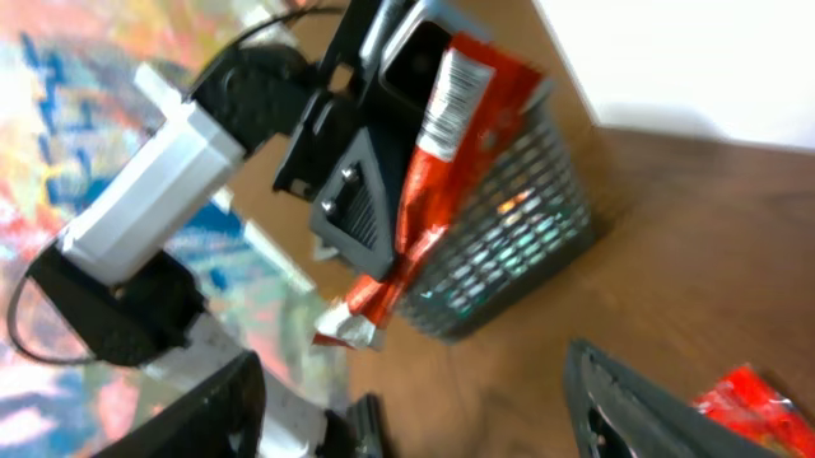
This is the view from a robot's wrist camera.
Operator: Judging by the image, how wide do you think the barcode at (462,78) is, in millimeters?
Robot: 14
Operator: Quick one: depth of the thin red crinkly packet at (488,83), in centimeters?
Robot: 12.7
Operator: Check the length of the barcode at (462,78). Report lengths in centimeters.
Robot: 3.2
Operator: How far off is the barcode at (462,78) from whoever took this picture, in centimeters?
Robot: 12.7
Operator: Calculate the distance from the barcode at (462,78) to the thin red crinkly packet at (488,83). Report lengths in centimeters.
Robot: 0.8
